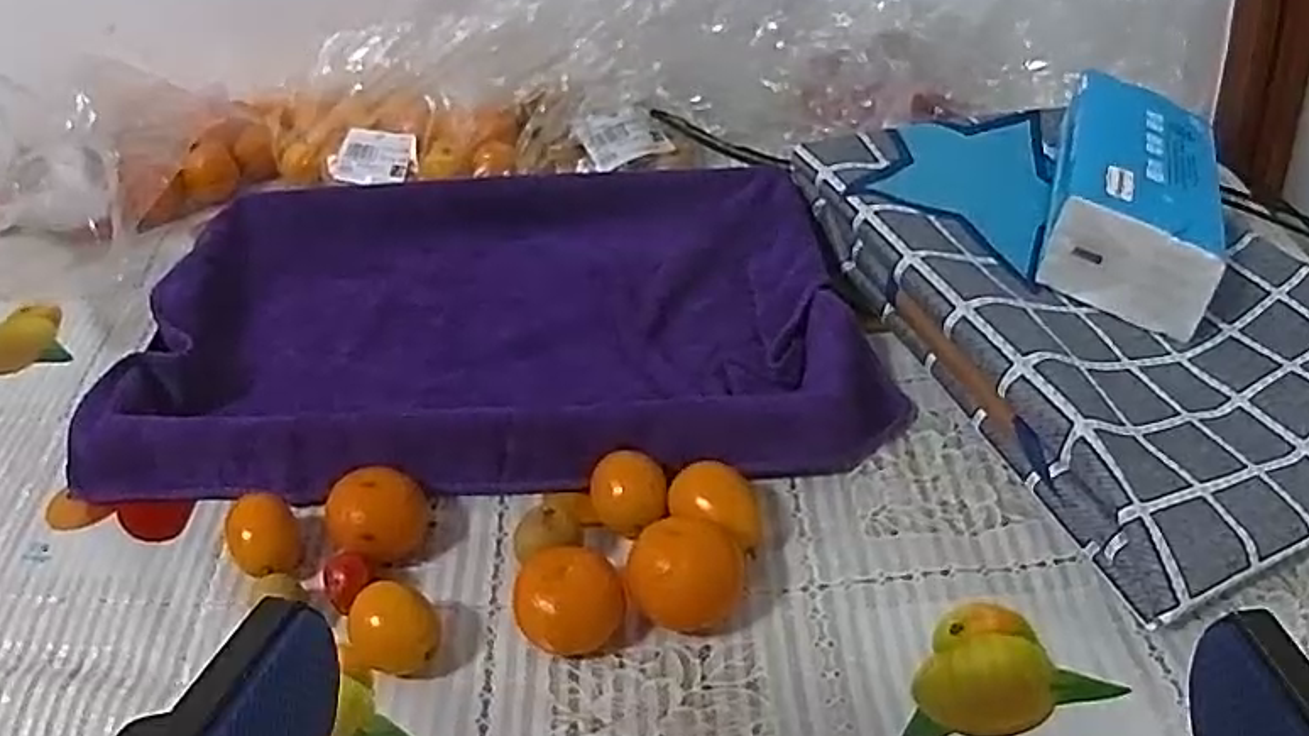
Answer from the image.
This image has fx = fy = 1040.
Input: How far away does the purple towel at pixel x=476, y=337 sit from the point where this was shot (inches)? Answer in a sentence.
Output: The range from the camera to the purple towel at pixel x=476, y=337 is 19.8 inches.
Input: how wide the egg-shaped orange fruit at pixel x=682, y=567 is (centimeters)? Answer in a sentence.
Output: For the egg-shaped orange fruit at pixel x=682, y=567, the width is 4.2 centimeters.
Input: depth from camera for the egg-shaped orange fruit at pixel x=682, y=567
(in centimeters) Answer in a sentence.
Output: The estimated depth of the egg-shaped orange fruit at pixel x=682, y=567 from the camera is 35.6 centimeters.
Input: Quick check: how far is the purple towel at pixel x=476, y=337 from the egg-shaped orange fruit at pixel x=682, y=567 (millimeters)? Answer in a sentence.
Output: The estimated distance from the egg-shaped orange fruit at pixel x=682, y=567 to the purple towel at pixel x=476, y=337 is 203 millimeters.
